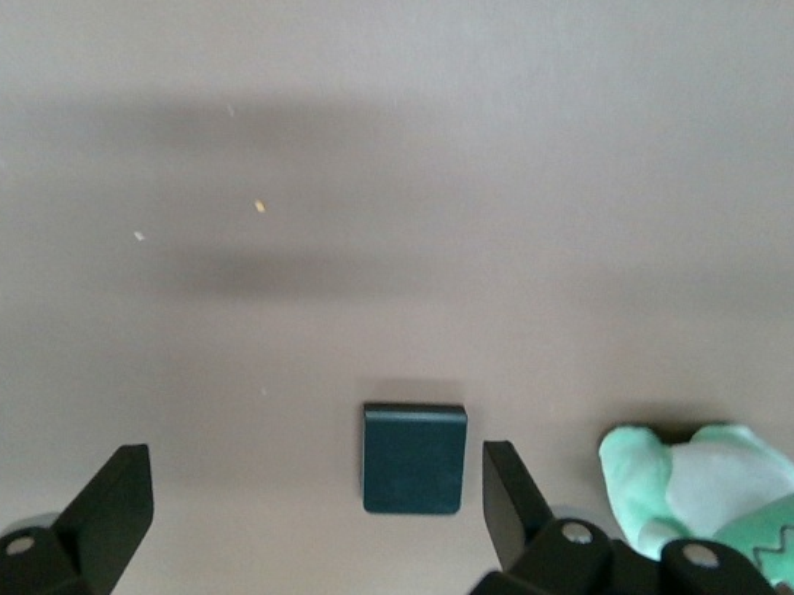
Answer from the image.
(1) To pick up the phone, how wide is it across? Roughly is fine.
Solution: 7 cm wide.
(2) Estimate depth: the phone. Roughly is fine.
Solution: Looks like 39 cm.
